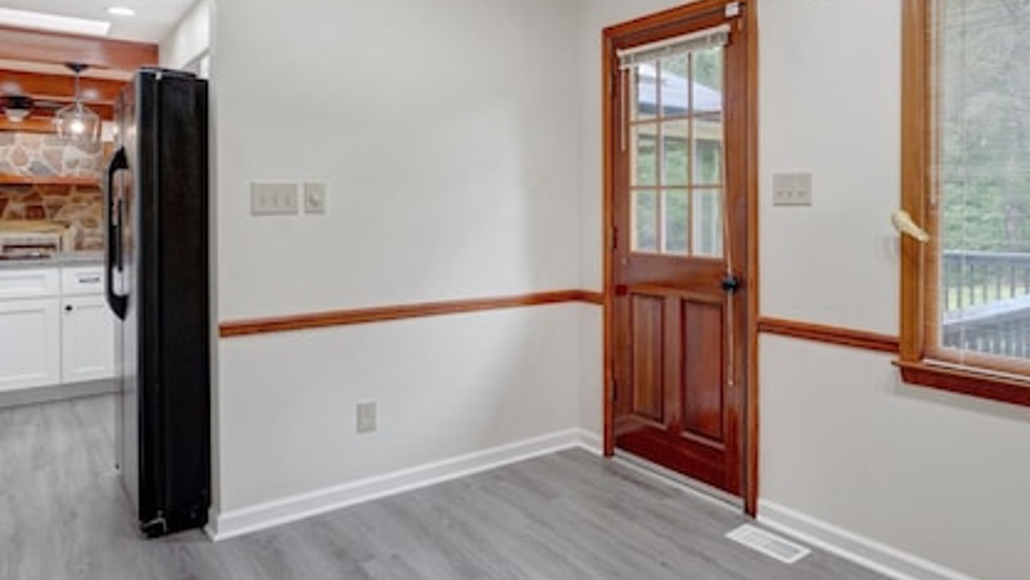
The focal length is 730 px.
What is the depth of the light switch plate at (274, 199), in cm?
289.1
